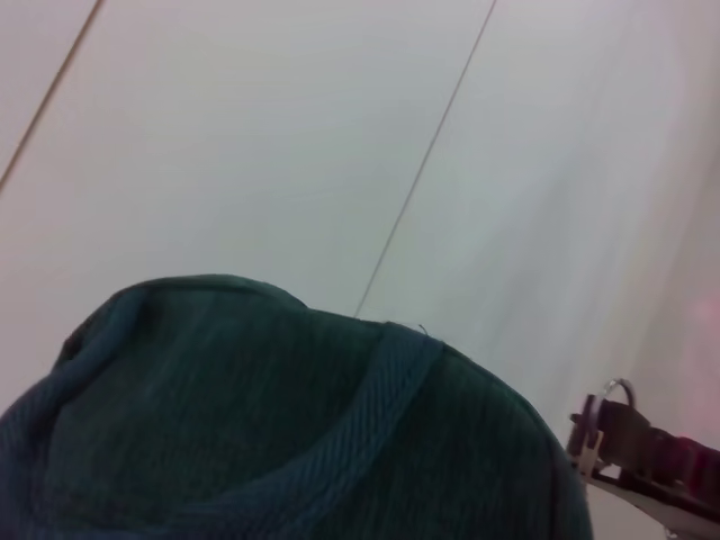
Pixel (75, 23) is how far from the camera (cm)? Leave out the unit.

41.0

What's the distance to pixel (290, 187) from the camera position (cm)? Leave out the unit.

58.4

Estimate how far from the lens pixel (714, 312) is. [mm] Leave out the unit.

1585

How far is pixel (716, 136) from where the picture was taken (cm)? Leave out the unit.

162.5

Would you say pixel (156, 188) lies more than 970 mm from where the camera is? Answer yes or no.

No.

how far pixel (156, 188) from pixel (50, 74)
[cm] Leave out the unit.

10.3

